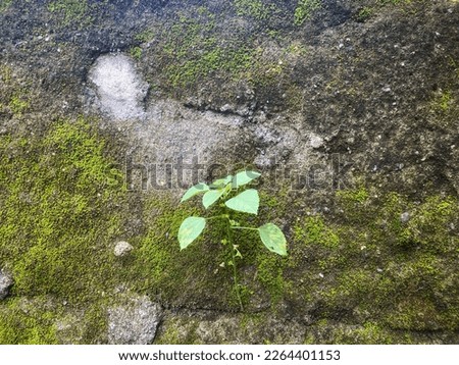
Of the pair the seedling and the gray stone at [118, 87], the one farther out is the gray stone.
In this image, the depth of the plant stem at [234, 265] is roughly 918 mm.
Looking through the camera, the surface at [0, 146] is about 981 mm away.
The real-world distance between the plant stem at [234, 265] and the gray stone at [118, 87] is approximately 337 mm.
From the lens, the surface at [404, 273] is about 898 mm away.
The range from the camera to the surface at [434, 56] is 923 mm.
